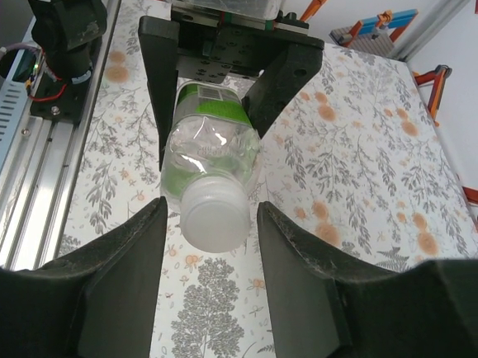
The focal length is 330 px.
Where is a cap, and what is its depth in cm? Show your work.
Position in the image: (215, 204)
Edges: (215, 176), (215, 252)
Size in pixels = 252 - 176 = 76 px
Real size ~ 3.5 cm
Distance from the camera = focal length * real size / size in pixels = 330 * 3.5 / 76 = 15.2 cm
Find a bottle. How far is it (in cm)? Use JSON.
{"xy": [212, 154], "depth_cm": 16.9}
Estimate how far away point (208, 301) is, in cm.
41.0
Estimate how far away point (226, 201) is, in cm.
14.0
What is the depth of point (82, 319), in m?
0.057
